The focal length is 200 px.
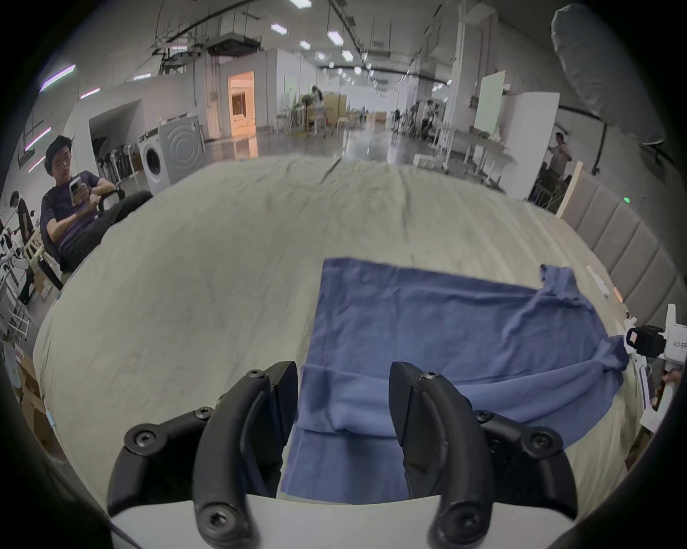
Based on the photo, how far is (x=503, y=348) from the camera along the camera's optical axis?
0.27 meters

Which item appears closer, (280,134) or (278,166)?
(278,166)

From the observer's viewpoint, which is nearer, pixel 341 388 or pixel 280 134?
pixel 341 388

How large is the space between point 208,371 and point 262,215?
41.7cm

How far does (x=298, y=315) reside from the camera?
308mm

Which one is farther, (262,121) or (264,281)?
(262,121)

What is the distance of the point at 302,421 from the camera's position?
197mm

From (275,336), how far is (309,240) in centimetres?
23.7

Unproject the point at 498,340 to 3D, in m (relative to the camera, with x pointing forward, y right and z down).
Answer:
(0.283, 0.276, 0.117)

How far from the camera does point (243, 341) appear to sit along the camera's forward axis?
0.27 metres

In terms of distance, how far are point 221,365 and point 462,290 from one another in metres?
0.43

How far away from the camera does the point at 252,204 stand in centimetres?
56.5

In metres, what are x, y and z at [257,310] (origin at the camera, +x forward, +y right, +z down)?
(0.307, -0.139, 0.056)

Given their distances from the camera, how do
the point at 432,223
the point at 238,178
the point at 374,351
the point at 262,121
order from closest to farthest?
the point at 374,351 < the point at 432,223 < the point at 238,178 < the point at 262,121

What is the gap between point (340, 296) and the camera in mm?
338

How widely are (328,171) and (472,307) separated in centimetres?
76.6

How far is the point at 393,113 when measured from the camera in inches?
210.65

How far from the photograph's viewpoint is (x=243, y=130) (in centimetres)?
515.3

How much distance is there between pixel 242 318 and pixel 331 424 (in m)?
0.20

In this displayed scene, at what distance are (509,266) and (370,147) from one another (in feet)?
13.78

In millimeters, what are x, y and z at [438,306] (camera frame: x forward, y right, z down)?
(333, 167, 54)

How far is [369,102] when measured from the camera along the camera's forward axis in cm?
512.5

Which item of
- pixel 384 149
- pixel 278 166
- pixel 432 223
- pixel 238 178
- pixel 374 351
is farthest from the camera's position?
pixel 384 149
